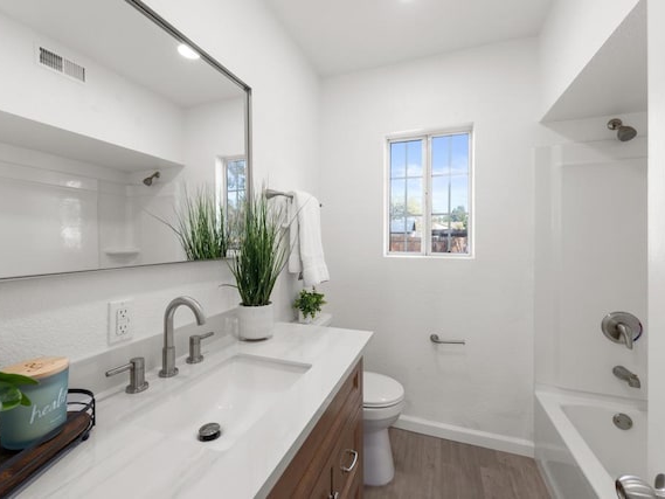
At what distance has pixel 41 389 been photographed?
1.86ft

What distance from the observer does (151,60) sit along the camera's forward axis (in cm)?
102

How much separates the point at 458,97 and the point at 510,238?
0.98m

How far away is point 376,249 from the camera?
7.37 ft

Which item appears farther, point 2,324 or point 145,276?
point 145,276

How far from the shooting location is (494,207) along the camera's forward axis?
1993 mm

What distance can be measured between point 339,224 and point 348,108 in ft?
2.89

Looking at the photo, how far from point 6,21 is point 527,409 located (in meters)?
2.77

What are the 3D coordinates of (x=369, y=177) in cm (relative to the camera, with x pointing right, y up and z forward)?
(27, 53, 226)

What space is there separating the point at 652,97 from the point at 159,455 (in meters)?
1.39

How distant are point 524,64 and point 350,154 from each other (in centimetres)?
119

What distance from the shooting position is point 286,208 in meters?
1.77

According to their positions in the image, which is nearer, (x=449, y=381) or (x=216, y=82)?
(x=216, y=82)

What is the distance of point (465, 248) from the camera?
2.17m

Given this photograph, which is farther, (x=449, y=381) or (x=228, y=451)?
(x=449, y=381)

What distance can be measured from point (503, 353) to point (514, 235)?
75 cm

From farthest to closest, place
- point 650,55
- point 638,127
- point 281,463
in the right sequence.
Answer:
point 638,127
point 650,55
point 281,463

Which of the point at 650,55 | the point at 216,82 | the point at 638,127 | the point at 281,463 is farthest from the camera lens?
the point at 638,127

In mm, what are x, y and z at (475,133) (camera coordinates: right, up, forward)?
(921, 753, 2027)

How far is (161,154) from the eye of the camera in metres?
1.05

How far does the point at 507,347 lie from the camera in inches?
78.0

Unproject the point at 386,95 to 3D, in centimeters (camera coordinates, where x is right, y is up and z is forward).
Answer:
(38, 111, 222)

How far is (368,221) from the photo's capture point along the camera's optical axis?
7.41 ft
